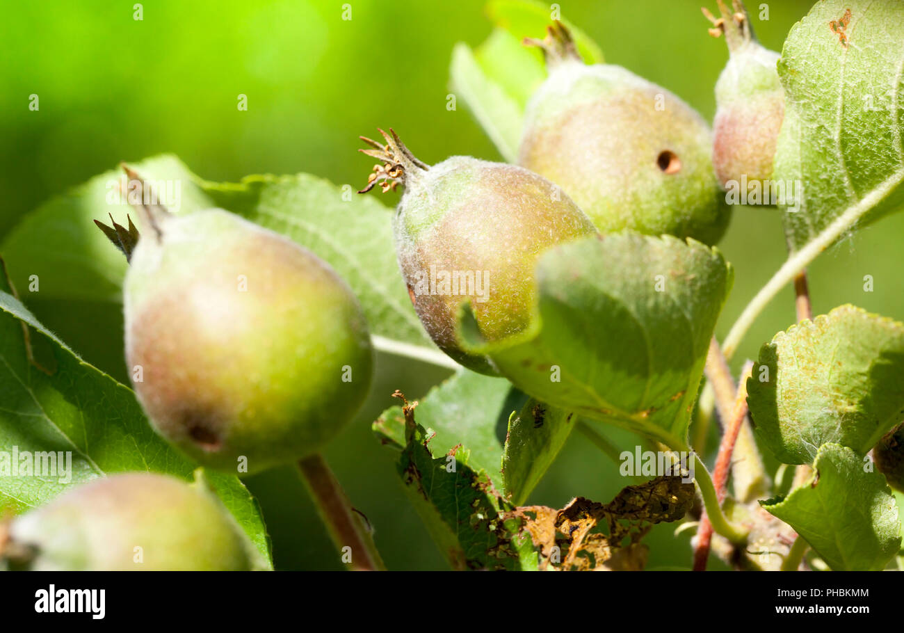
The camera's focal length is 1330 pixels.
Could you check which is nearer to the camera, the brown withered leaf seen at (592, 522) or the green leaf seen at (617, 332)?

the green leaf

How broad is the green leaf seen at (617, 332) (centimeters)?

2.3 cm

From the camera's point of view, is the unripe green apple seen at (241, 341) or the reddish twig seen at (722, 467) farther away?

the reddish twig

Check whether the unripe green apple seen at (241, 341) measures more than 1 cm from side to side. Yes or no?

yes

